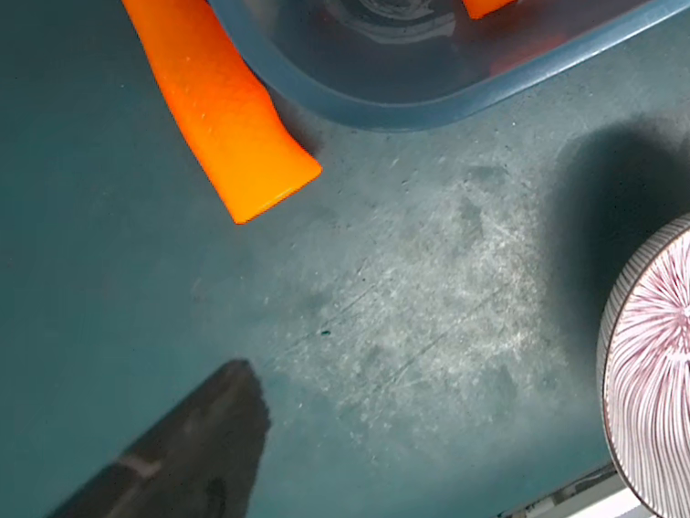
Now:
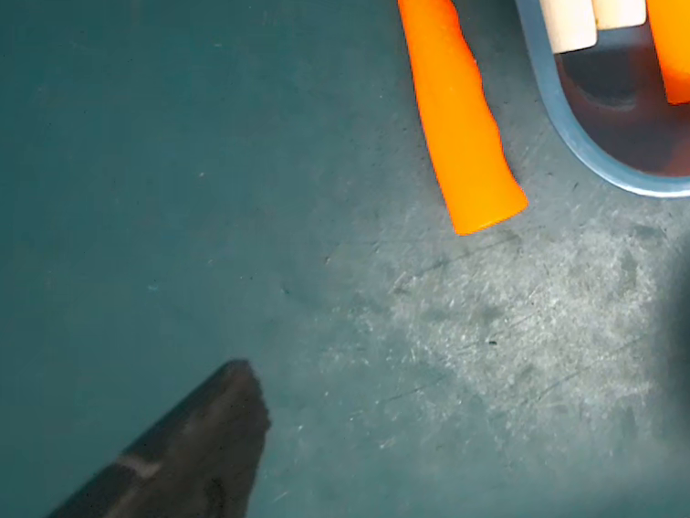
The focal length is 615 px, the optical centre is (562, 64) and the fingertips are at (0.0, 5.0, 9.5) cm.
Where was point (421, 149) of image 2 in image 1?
[179, 137]
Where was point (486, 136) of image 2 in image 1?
[253, 104]
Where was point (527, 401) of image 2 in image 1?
[380, 386]
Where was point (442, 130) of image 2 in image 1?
[191, 108]
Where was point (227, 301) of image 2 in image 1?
out of view
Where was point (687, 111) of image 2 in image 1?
[495, 22]
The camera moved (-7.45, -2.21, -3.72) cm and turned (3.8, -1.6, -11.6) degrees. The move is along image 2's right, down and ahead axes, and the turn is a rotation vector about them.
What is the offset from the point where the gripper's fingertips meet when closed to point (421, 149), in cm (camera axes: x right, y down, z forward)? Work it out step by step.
In image 1: (179, 137)
Lens distortion: small
Corrected for the turn = (179, 137) rotated by (-3.8, 1.6, 11.6) degrees = (189, 101)
Shift in x = 189 - 421 = -232 px
Pixels from centre = 189 - 562 = -373 px
Depth = (focal length × move right - pixels from centre × move ahead) / shift = (615 × (-7.45) - (-373) × (-3.72)) / (-232) = (-4581.75 - 1387.56) / (-232) = -5969.31 / (-232) = 25.7 cm
Right of the camera ≈ -5.9 cm
Down from the camera ≈ 3.4 cm
Offset = (right, down, depth) - fingertips = (-5.9, 3.4, 25.7) - (0.0, 5.0, 9.5) = (-5.9, -1.6, 16.2) cm
If I closed now, would that point be between the fingertips? no
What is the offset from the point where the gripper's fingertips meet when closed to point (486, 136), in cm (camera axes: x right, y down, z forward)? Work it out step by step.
In image 1: (253, 104)
Lens distortion: small
Corrected for the turn = (253, 104) rotated by (-3.8, 1.6, 11.6) degrees = (267, 83)
Shift in x = 267 - 486 = -219 px
Pixels from centre = 267 - 562 = -295 px
Depth = (focal length × move right - pixels from centre × move ahead) / shift = (615 × (-7.45) - (-295) × (-3.72)) / (-219) = (-4581.75 - 1097.4) / (-219) = -5679.15 / (-219) = 25.9 cm
Right of the camera = (x - centre x) × depth / focal length = (486 - 562) × 25.9 / 615 = -3.2 cm
Down from the camera = (y - centre y) × depth / focal length = (136 - 64) × 25.9 / 615 = 3.0 cm
Offset = (right, down, depth) - fingertips = (-3.2, 3.0, 25.9) - (0.0, 5.0, 9.5) = (-3.2, -2.0, 16.4) cm
If I closed now, would that point be between the fingertips? no
